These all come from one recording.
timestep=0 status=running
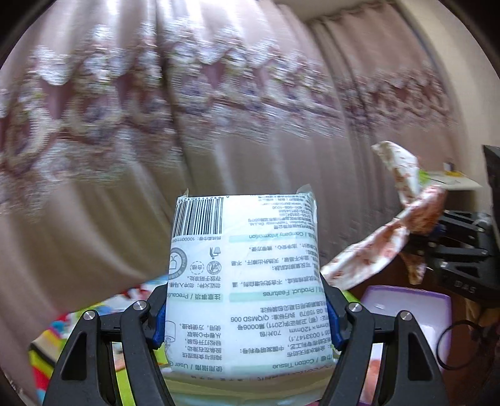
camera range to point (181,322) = 2.8 inches
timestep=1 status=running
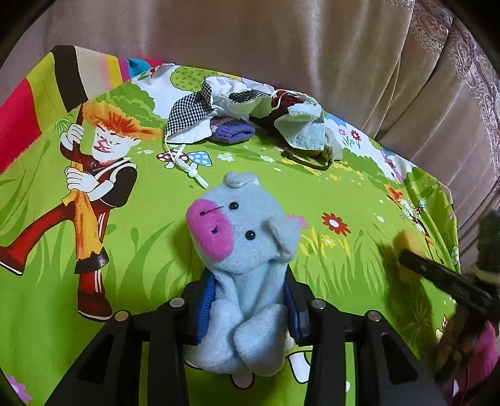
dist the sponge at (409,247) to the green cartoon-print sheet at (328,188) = 5.8 inches
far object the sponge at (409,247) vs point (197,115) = point (197,115)
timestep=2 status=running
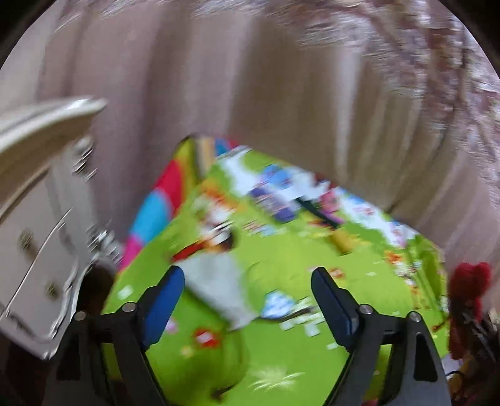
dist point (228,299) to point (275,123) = 19.3 inches
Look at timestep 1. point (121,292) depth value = 3.8 inches
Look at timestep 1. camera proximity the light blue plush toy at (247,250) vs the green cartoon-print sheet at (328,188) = the light blue plush toy
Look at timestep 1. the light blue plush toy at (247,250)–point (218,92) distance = 8.8 inches
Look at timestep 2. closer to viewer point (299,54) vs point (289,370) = point (289,370)
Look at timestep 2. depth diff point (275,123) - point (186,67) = 6.8 inches
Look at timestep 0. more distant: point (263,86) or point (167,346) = point (263,86)
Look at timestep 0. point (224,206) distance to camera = 3.9 inches
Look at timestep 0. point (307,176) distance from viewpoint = 35.7 inches
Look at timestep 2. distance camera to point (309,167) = 23.7 inches
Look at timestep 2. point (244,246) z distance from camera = 13.8 inches
